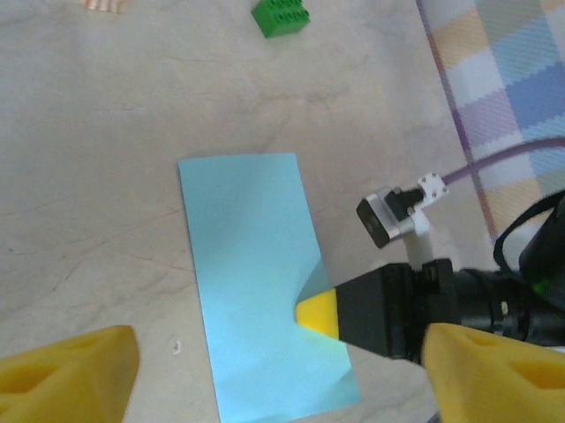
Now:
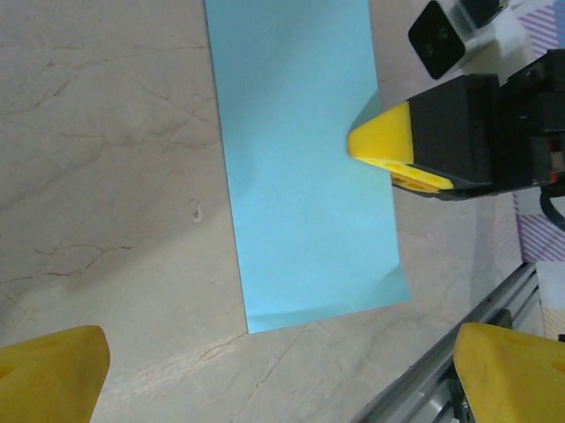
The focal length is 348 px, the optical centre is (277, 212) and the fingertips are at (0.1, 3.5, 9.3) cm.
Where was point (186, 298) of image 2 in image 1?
[168, 420]
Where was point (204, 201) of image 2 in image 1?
[182, 335]
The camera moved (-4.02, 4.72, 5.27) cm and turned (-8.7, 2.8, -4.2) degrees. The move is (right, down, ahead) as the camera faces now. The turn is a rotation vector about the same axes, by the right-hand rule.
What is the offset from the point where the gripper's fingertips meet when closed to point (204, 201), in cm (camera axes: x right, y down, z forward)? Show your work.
Match in image 1: (182, 335)
Lens distortion: small
Corrected for the turn = (182, 335) rotated by (8.7, -2.8, 4.2) degrees = (161, 272)
Shift in y = 272 − 201 = 71 px
Pixels from centre = 272 − 212 = 60 px
Depth = (focal length × move down − pixels from centre × move ahead) / shift = (348 × 4.72 − 60 × 5.27) / 71 = (1642.56 − 316.2) / 71 = 1326.36 / 71 = 18.7 cm
Right of the camera = (x − centre x) × depth / focal length = (204 − 277) × 18.7 / 348 = -3.9 cm
Down from the camera = (y − centre y) × depth / focal length = (201 − 212) × 18.7 / 348 = -0.6 cm
From the fingertips = (right, down, depth) − fingertips = (-3.9, -0.6, 18.7) − (0.1, 3.5, 9.3) = (-4.0, -4.1, 9.4) cm
If I closed now, would that point be between the fingertips? no
